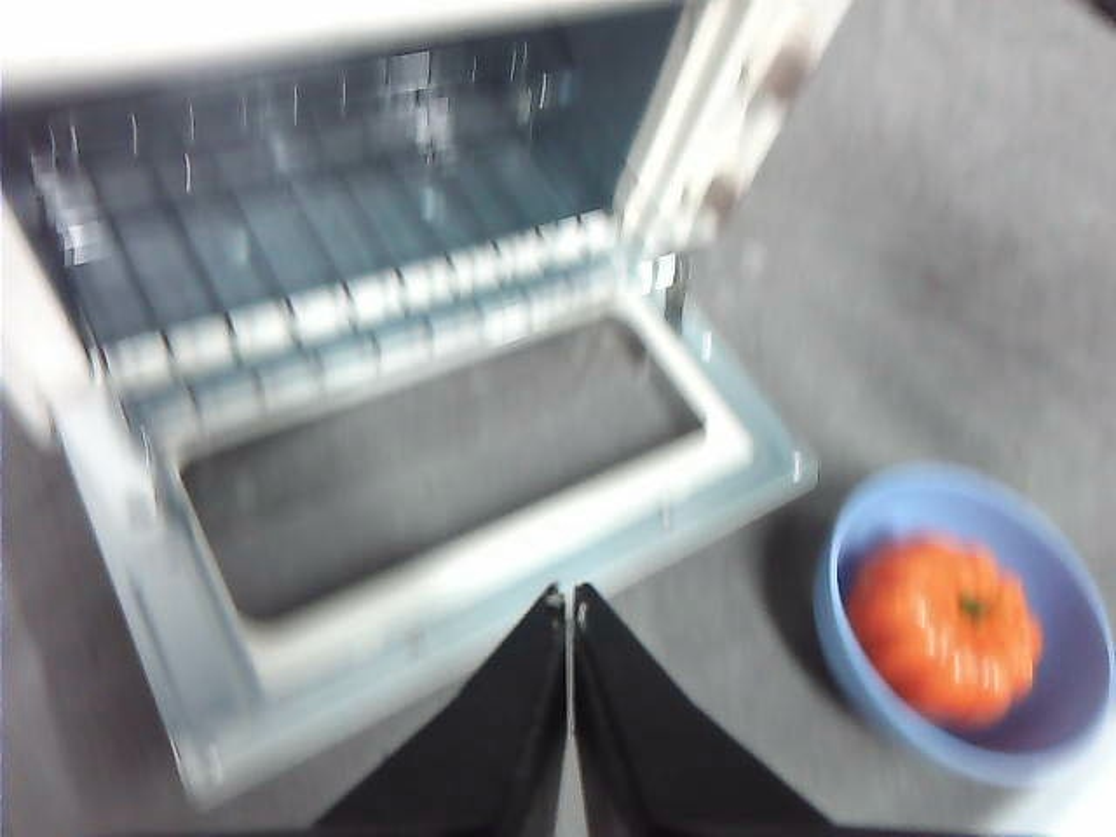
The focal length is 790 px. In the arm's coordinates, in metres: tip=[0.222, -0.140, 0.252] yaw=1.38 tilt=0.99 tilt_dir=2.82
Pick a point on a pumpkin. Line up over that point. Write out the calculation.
Pumpkin: pixel (947, 628)
Where the gripper would land: (463, 834)
Gap right in the image ~ 0.196 m
Gap up in the image ~ 0.075 m
Image right, in the arm's axes = (cos(yaw), sin(yaw)) = (cos(1.38), sin(1.38)) = (0.190, 0.982)
Image up, in the arm's axes = (-sin(yaw), cos(yaw)) = (-0.982, 0.190)
Move = gap right * image right + gap up * image up = 0.196 * (0.190, 0.982) + 0.075 * (-0.982, 0.190) = (-0.036, 0.207) m
Target = tip + move = (0.222, -0.140) + (-0.036, 0.207) = (0.186, 0.067) m
Length of the move = sqrt((-0.036)**2 + 0.207**2) = 0.210 m
Lined up to begin with (within 0.02 m)? 0.210 >= 0.02, so no
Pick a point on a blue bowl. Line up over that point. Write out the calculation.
Blue bowl: pixel (1055, 722)
Where the gripper would land: (463, 834)
Gap right in the image ~ 0.249 m
Gap up in the image ~ 0.043 m
Image right, in the arm's axes = (cos(yaw), sin(yaw)) = (cos(1.38), sin(1.38)) = (0.190, 0.982)
Image up, in the arm's axes = (-sin(yaw), cos(yaw)) = (-0.982, 0.190)
Move = gap right * image right + gap up * image up = 0.249 * (0.190, 0.982) + 0.043 * (-0.982, 0.190) = (0.005, 0.253) m
Target = tip + move = (0.222, -0.140) + (0.005, 0.253) = (0.227, 0.113) m
Length of the move = sqrt(0.005**2 + 0.253**2) = 0.253 m
Lined up to begin with (within 0.02 m)? 0.253 >= 0.02, so no
